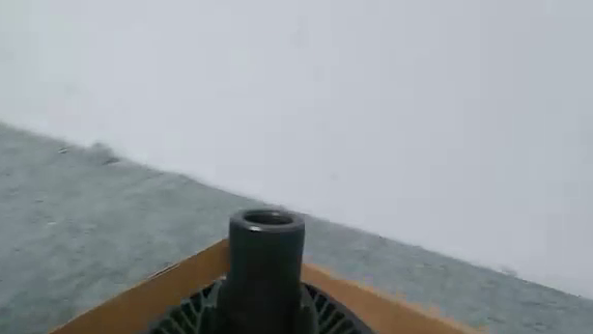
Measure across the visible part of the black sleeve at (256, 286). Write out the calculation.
Actual size: about 1.9 cm
Endpoints: (222, 283), (299, 290)
Size in pixels = sqrt((299 - 222)^2 + (290 - 283)^2) = 77 px
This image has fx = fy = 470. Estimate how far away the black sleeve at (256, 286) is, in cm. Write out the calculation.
Distance from the camera = focal length * actual size / size in pixels = 470 * 1.9 / 77 = 11.6 cm
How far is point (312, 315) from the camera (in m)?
0.105
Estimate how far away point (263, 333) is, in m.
0.110
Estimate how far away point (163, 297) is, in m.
0.258
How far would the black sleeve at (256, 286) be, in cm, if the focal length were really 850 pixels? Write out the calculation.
Distance from the camera = focal length * actual size / size in pixels = 850 * 1.9 / 77 = 21.0 cm
